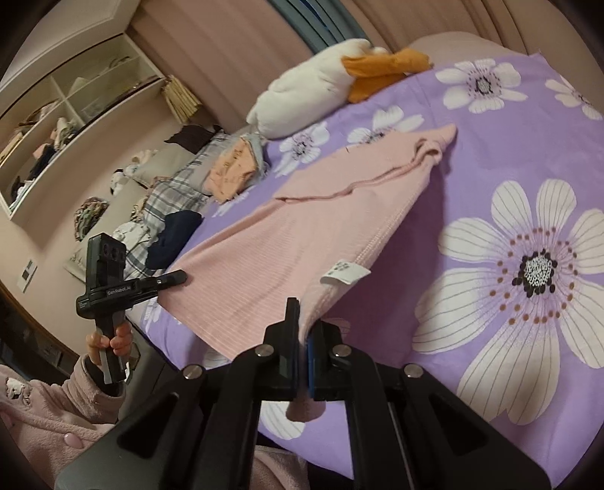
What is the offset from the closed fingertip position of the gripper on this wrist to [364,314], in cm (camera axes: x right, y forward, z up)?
(6.1, 9.3, -3.2)

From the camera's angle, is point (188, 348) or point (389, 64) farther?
point (389, 64)

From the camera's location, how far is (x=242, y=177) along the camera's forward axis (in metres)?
0.822

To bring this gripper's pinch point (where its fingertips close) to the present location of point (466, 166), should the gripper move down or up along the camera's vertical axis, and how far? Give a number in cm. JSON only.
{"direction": "up", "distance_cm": 15.0}

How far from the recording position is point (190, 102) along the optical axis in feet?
4.631

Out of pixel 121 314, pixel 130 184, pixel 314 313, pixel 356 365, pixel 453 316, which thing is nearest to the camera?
pixel 356 365

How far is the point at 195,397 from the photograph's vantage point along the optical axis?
0.182ft

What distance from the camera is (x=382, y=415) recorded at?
0.156 feet

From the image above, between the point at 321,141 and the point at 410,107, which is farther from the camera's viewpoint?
the point at 321,141

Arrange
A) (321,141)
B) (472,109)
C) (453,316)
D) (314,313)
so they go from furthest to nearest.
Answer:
1. (321,141)
2. (472,109)
3. (453,316)
4. (314,313)

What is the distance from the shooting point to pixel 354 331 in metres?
0.216

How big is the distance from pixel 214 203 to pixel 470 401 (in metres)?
1.131

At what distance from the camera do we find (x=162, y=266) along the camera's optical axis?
831mm

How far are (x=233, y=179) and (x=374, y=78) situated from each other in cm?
62.1

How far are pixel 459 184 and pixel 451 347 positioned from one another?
0.208 metres

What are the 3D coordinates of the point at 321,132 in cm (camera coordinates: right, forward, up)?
(5.8, 65.5, 35.1)

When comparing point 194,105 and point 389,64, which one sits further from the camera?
point 194,105

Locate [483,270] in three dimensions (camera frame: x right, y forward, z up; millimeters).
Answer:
(167, 167, -22)

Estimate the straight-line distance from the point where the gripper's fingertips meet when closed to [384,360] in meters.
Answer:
0.106

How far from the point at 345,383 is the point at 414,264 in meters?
0.188

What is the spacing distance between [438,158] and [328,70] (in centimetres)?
44.7

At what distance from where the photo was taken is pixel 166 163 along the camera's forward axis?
135.0 cm

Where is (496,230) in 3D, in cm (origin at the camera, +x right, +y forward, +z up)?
(19.8, 17.7, 1.6)

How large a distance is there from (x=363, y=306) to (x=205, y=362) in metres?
0.271

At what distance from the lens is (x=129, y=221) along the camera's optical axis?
1.025 meters

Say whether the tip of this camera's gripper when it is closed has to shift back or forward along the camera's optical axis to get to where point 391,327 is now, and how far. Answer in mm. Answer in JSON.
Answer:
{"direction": "forward", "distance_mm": 66}

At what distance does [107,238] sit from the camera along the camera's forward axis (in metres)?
0.247
